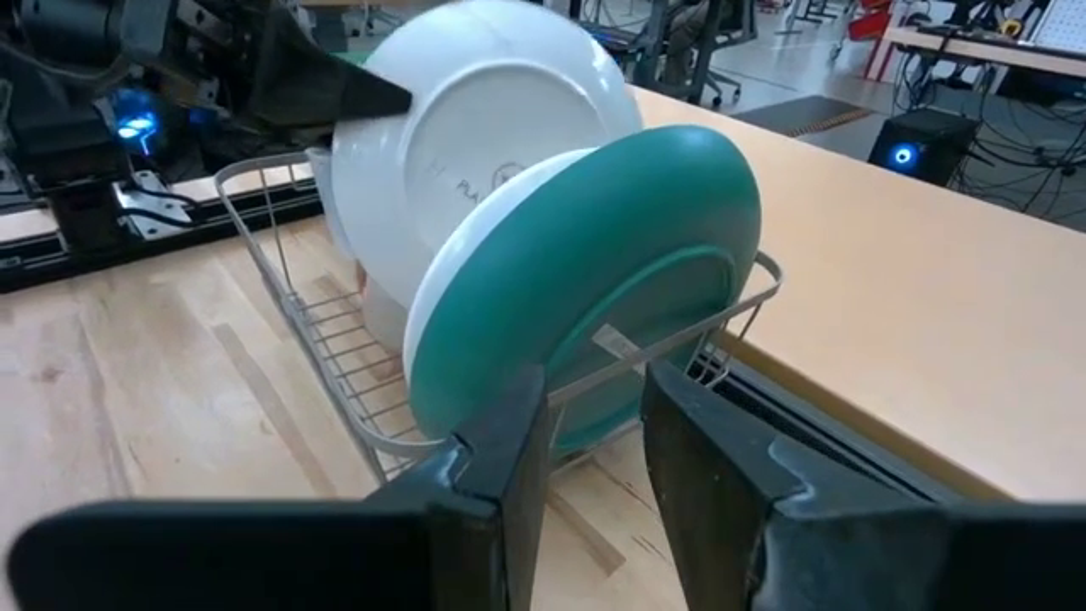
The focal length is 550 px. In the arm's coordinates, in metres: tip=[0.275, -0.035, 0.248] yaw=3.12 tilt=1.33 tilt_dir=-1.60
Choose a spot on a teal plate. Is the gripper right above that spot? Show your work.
Teal plate: at (577, 323)
Spot straight below the gripper: below the picture
Gap right in the picture ≈ 0.009 m
Gap up in the picture ≈ 0.129 m
Picture right, in the arm's axes = (cos(yaw), sin(yaw)) = (cos(3.12), sin(3.12)) = (-1.000, 0.022)
Picture up, in the arm's axes = (-sin(yaw), cos(yaw)) = (-0.022, -1.000)
Move = gap right × picture right + gap up × picture up = 0.009 × (-1.000, 0.022) + 0.129 × (-0.022, -1.000) = (-0.012, -0.129) m
Goal = tip + move = (0.275, -0.035) + (-0.012, -0.129) = (0.263, -0.164) m
Length of the move = √((-0.012)² + (-0.129)²) = 0.130 m
Lined up (within 0.02 m)? 0.130 ≥ 0.02, so no
